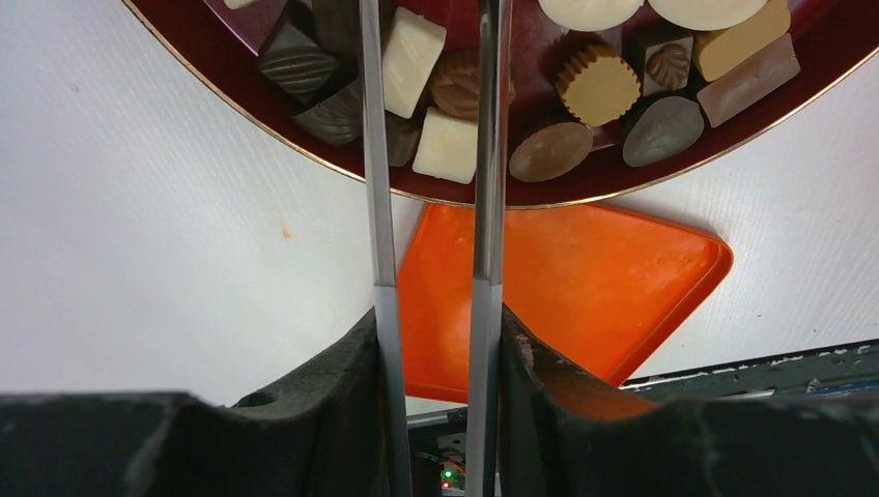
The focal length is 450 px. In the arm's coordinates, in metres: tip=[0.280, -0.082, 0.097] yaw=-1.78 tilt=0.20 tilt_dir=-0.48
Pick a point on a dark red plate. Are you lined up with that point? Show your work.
Dark red plate: pixel (211, 35)
Spot straight below the gripper: (433, 204)
Error right in the image ≈ -0.078 m
Error up in the image ≈ 0.067 m
Image right, in the arm's axes = (cos(yaw), sin(yaw)) = (cos(-1.78), sin(-1.78)) = (-0.208, -0.978)
Image up, in the arm's axes = (-sin(yaw), cos(yaw)) = (0.978, -0.208)
Move = error right · image right + error up · image up = -0.078 · (-0.208, -0.978) + 0.067 · (0.978, -0.208) = (0.082, 0.062) m
New position = tip + move = (0.280, -0.082) + (0.082, 0.062) = (0.362, -0.020) m
Length of the move = √(0.082² + 0.062²) = 0.103 m
Lined up (within 0.02 m)? 0.103 ≥ 0.02, so no
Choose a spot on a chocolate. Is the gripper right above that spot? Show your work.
Chocolate: pixel (770, 67)
Spot straight below the gripper: (433, 204)
Error right in the image ≈ 0.134 m
Error up in the image ≈ 0.054 m
Image right, in the arm's axes = (cos(yaw), sin(yaw)) = (cos(-1.78), sin(-1.78)) = (-0.208, -0.978)
Image up, in the arm's axes = (-sin(yaw), cos(yaw)) = (0.978, -0.208)
Move = error right · image right + error up · image up = 0.134 · (-0.208, -0.978) + 0.054 · (0.978, -0.208) = (0.025, -0.142) m
New position = tip + move = (0.280, -0.082) + (0.025, -0.142) = (0.305, -0.224) m
Length of the move = √(0.025² + (-0.142)²) = 0.144 m
Lined up (within 0.02 m)? 0.144 ≥ 0.02, so no
